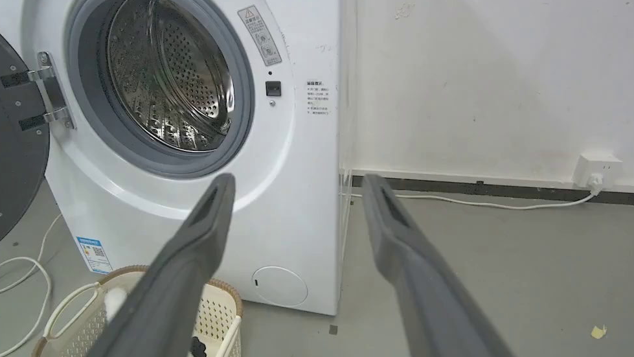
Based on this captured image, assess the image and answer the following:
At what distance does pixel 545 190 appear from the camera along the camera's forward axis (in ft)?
3.316

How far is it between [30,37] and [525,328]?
1.053 m

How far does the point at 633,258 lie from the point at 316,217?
820mm

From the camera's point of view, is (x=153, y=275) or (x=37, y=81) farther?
(x=37, y=81)

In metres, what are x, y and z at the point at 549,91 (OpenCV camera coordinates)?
(0.619, -0.234, 0.877)

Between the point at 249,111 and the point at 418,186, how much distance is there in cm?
74.9

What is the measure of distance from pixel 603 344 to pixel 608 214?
0.497m

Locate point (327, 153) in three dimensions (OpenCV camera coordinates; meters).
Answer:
(0.014, -0.038, 0.468)

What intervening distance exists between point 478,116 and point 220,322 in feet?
2.809

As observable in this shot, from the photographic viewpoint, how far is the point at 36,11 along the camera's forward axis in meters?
0.452

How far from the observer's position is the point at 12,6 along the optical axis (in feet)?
1.435

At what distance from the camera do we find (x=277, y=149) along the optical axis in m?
0.498

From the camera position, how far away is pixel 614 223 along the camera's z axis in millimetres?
919

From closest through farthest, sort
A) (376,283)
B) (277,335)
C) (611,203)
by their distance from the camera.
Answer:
(277,335) → (376,283) → (611,203)

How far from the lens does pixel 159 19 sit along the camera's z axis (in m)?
0.642

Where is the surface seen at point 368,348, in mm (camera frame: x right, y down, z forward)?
(96, 323, 628)

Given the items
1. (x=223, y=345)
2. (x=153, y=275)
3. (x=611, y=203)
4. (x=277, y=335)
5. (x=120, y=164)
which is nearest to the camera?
(x=153, y=275)

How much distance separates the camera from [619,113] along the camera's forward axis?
0.878 m

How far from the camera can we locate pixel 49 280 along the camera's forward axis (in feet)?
2.475

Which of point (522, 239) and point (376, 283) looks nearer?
point (376, 283)

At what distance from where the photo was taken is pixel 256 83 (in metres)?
0.454

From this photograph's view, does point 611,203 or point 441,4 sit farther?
point 611,203

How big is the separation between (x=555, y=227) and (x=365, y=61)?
27.45 inches
